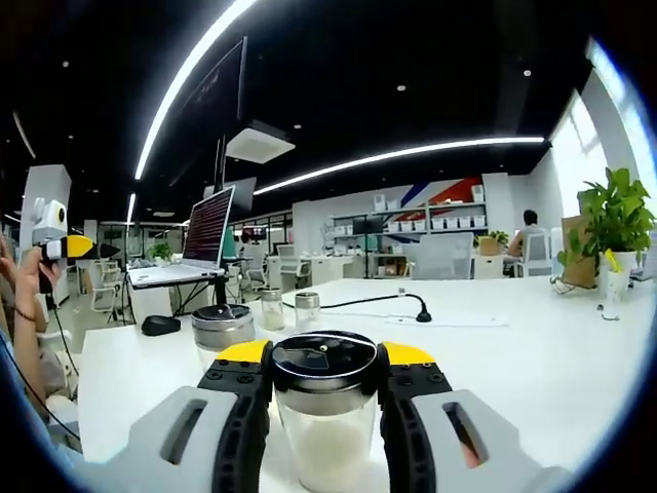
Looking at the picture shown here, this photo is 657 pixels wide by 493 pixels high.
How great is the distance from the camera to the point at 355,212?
214.73 inches

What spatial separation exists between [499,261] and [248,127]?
3.593 meters

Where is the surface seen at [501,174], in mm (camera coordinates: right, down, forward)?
(4020, -1656, 3572)

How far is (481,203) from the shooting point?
383.1cm

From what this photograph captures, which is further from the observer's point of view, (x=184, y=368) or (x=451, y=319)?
(x=451, y=319)

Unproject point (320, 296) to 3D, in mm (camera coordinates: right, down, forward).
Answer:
(-22, 184, 777)

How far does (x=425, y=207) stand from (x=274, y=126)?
368.8 cm

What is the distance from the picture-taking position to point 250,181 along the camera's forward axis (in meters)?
1.843

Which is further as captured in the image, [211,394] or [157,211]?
[157,211]

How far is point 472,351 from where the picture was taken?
25.3cm

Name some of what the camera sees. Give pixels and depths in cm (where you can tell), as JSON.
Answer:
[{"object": "white bench", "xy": [534, 370]}, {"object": "black cable", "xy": [423, 316]}, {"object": "seasoning bottle", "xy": [326, 410], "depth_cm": 7.3}]

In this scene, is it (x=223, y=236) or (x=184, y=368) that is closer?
(x=184, y=368)

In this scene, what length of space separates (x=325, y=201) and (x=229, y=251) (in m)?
4.098

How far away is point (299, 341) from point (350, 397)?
0.131 feet

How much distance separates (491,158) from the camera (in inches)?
134.81

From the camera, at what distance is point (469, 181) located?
4131 millimetres

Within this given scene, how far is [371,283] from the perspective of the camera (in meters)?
0.984

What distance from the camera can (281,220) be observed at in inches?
220.91
